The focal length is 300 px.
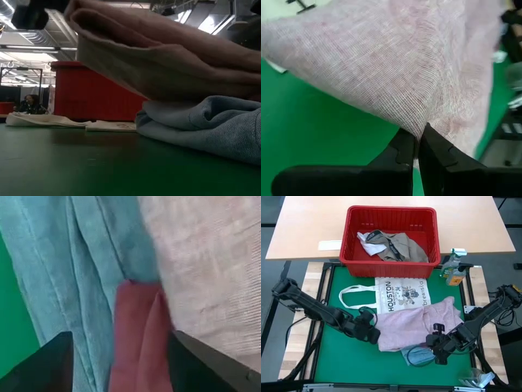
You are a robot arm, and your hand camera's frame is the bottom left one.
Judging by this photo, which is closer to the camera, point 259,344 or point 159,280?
point 259,344

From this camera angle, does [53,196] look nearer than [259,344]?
No

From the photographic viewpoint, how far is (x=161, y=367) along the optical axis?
0.18m

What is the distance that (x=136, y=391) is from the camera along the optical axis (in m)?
0.18

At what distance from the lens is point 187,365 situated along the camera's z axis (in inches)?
3.66

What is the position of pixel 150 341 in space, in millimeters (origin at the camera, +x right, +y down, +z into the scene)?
(11, 28, 181)

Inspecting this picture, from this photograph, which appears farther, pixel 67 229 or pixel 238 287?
pixel 67 229

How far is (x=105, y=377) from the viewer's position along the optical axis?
0.20 metres

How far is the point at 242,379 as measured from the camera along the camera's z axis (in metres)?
0.07

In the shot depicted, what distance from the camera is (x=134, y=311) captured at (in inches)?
7.59

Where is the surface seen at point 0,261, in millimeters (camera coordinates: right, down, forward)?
(-108, -27, 241)

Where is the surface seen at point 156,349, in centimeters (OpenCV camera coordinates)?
(1.4, 3.2, 18.0)

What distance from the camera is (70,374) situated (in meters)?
0.09

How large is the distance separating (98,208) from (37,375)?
0.497ft

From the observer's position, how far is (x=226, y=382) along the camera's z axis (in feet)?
0.24

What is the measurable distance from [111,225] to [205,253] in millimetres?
70

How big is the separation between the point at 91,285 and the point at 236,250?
95 millimetres

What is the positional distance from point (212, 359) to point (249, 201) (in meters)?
0.10

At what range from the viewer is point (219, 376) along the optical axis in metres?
0.07

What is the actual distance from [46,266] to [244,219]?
0.12 m

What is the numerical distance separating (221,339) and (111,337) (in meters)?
0.07
